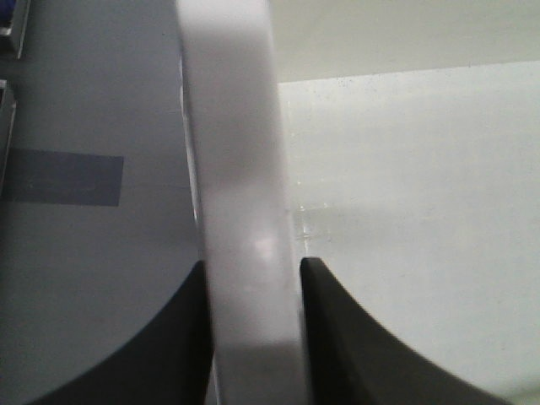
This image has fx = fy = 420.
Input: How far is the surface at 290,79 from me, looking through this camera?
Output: 505 millimeters
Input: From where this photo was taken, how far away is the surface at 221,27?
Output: 82 millimeters
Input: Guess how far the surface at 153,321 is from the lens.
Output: 85 millimeters
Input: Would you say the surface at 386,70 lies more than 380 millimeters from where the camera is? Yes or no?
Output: Yes
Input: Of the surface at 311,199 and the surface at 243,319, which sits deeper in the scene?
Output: The surface at 311,199
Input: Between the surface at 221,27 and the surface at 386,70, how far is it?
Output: 450 millimeters
